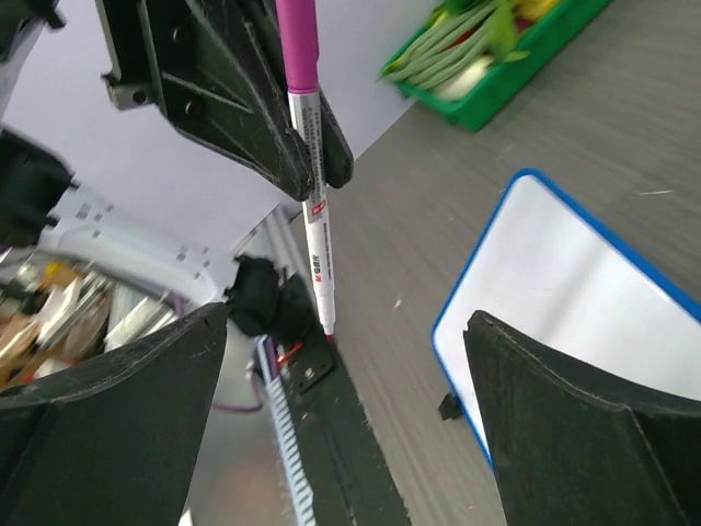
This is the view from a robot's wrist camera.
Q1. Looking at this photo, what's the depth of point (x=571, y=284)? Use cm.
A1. I'd say 28.8 cm.

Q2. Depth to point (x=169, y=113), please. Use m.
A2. Approximately 0.179 m.

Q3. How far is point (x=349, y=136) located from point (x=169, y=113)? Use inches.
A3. Somewhere around 25.8 in.

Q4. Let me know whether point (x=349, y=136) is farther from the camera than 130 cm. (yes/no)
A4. No

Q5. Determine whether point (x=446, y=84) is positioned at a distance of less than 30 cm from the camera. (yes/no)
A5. No

